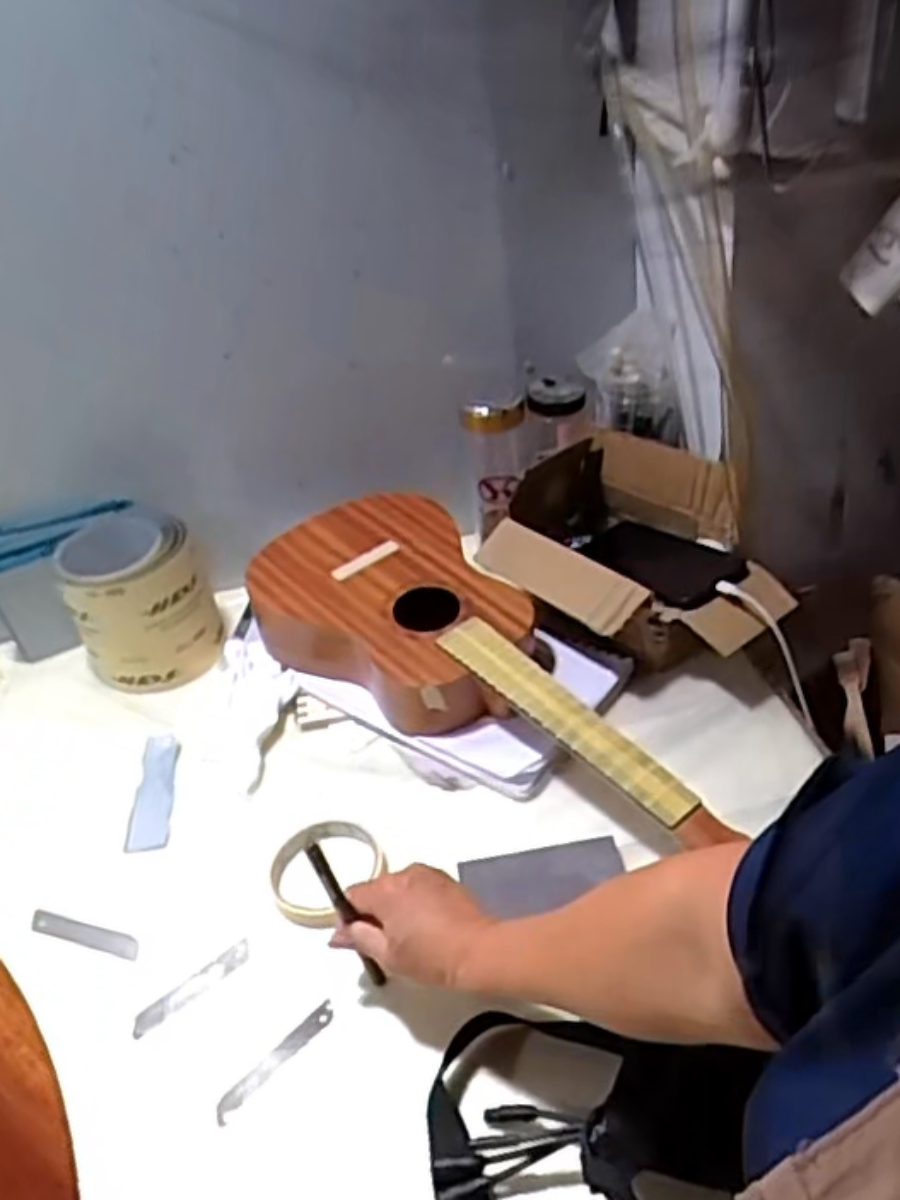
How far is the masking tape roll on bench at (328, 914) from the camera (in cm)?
73.8
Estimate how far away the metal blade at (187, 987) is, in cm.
69.0
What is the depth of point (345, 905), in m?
0.64
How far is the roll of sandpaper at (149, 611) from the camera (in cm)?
92.5
